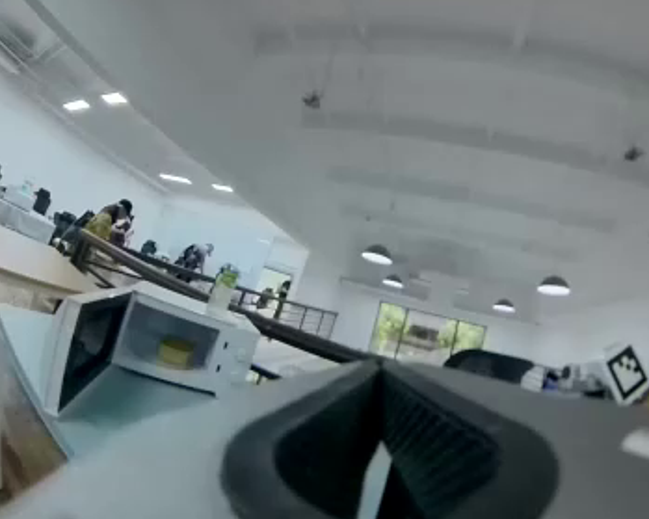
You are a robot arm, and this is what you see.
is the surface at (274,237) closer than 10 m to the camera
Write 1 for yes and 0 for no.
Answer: 1
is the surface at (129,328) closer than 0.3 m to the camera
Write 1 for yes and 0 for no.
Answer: 0
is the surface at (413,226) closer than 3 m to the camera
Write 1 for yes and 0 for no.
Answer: 0
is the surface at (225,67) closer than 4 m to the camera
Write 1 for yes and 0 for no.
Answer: 1
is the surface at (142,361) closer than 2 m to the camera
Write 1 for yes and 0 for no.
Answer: 1
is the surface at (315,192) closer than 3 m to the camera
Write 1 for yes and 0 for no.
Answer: 0
